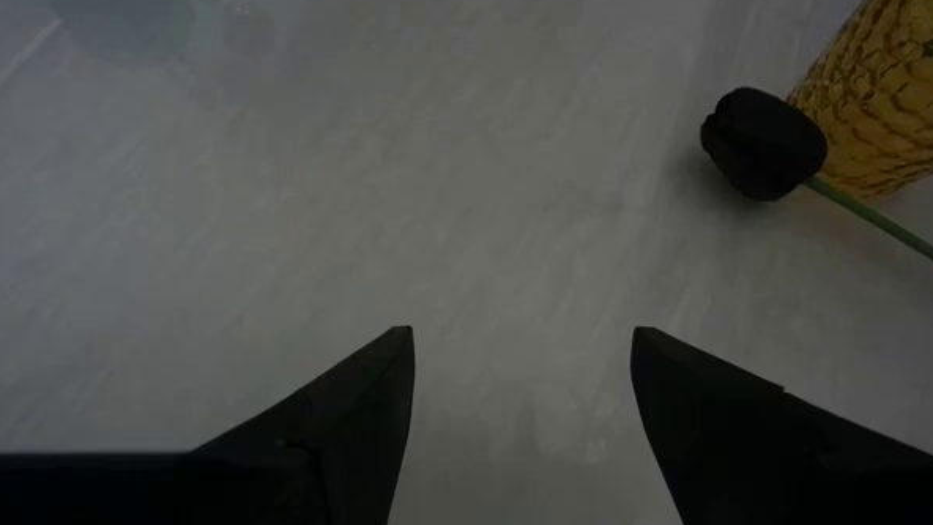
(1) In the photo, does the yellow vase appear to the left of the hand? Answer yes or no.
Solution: No
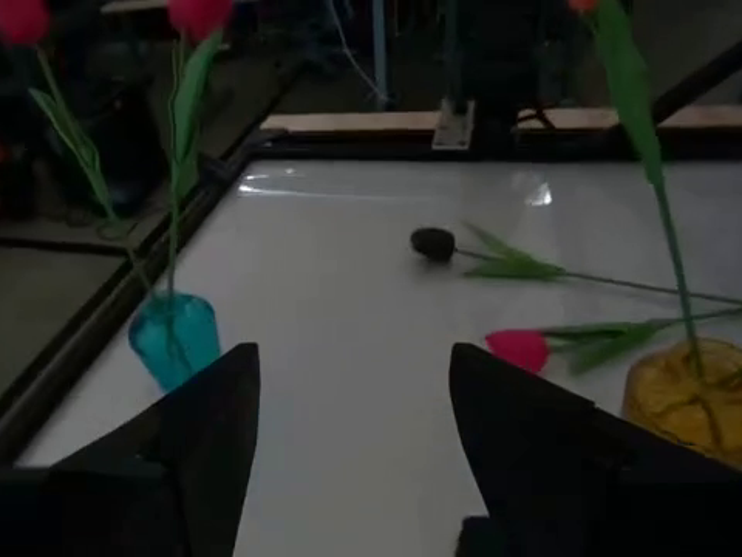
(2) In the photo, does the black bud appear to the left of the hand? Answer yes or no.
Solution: No
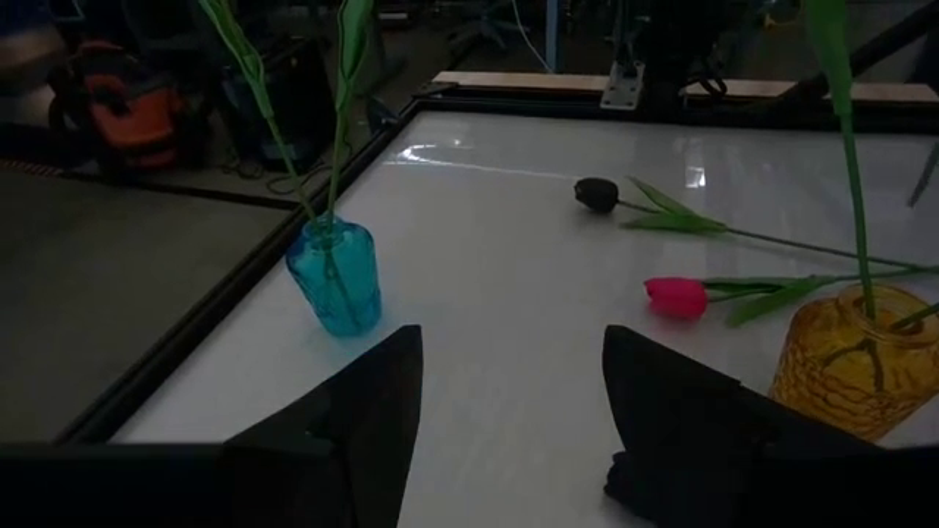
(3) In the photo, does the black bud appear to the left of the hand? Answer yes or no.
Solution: No
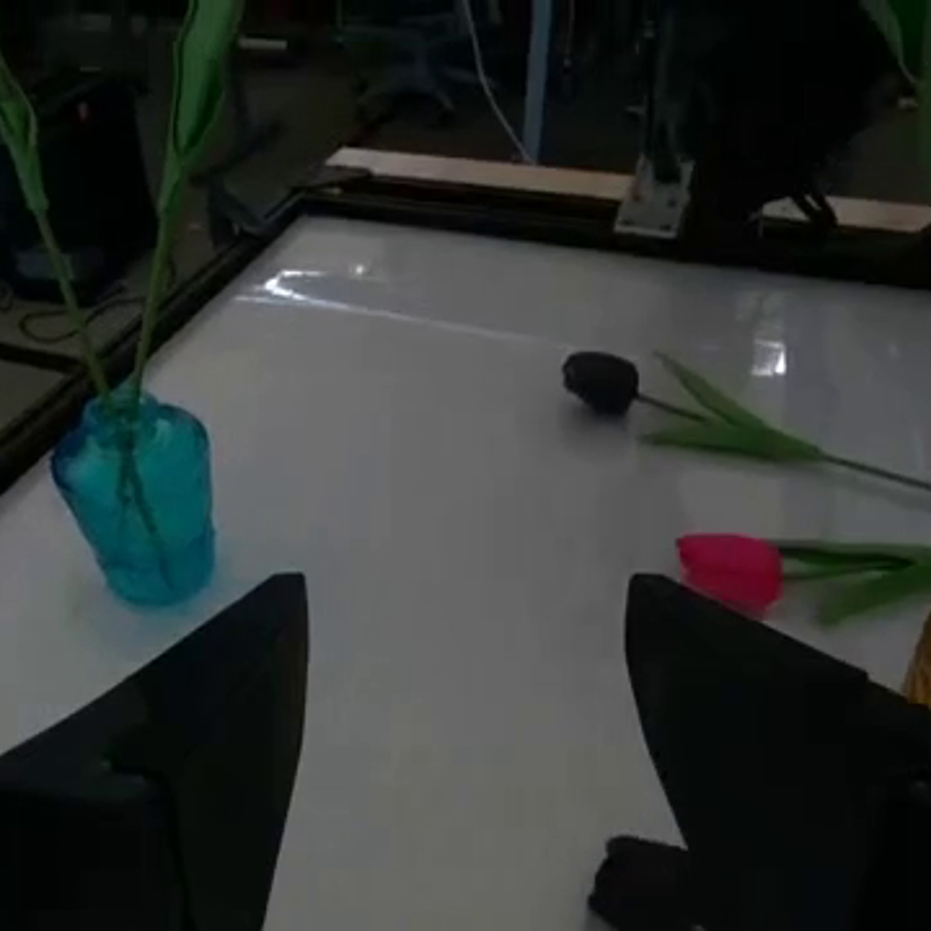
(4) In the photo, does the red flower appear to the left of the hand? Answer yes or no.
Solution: No
